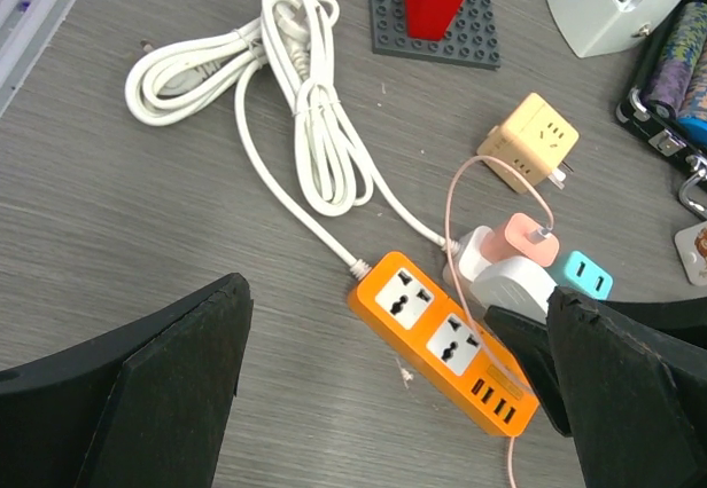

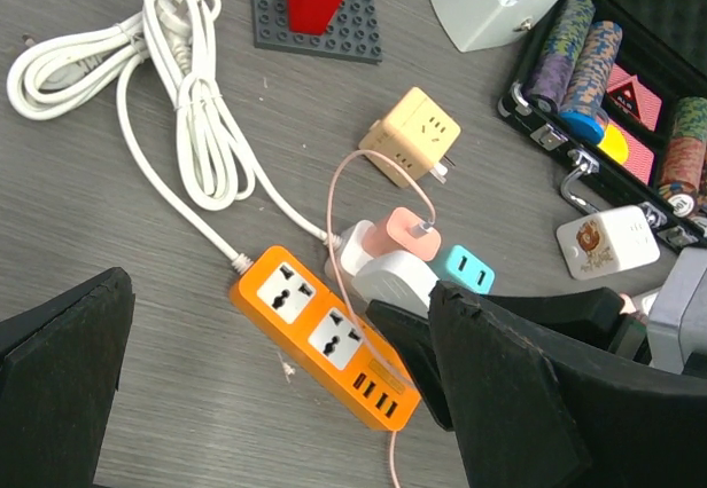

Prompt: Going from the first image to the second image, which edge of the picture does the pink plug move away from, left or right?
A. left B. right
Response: B

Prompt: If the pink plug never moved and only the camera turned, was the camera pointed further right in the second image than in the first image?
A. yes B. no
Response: A

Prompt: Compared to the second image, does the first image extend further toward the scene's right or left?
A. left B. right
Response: A

